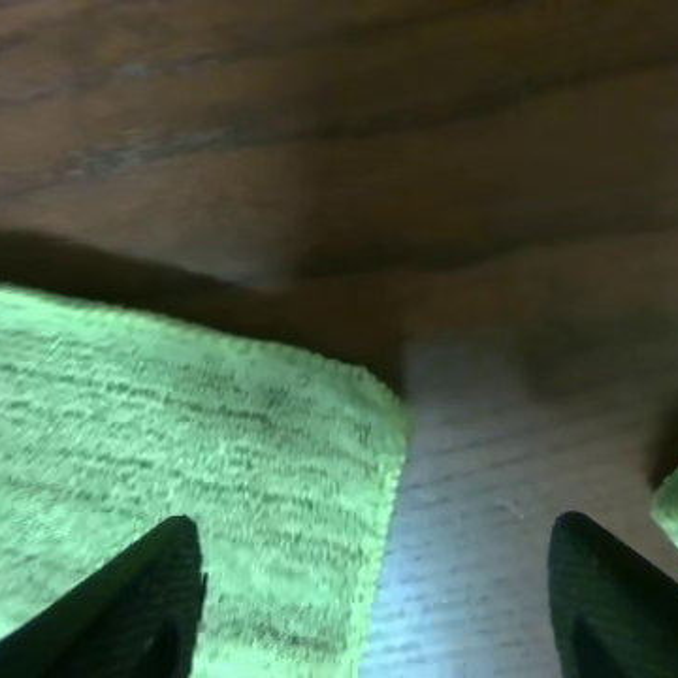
[request] Along the gripper's forward direction, how far do the fingertips have left to the cloth near (6, 422)?
[reply] The cloth near (6, 422) is 3.2 centimetres ahead.
[request] can u tell if the cloth near (6, 422) is left or right of gripper
[reply] My answer: left.
